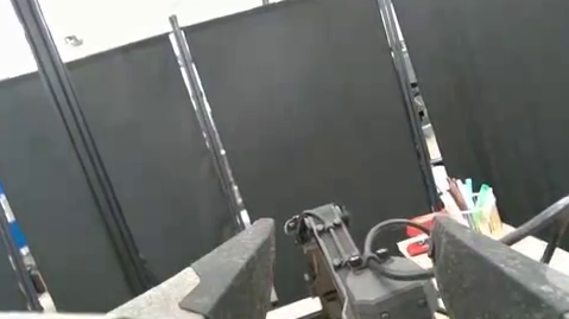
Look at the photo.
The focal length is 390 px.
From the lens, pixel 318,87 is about 66.0 in away.
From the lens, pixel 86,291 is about 66.5 in away.
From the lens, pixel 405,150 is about 66.7 in away.
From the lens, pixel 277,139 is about 66.5 in away.
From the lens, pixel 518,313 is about 2.5 in away.
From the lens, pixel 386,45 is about 65.6 in away.
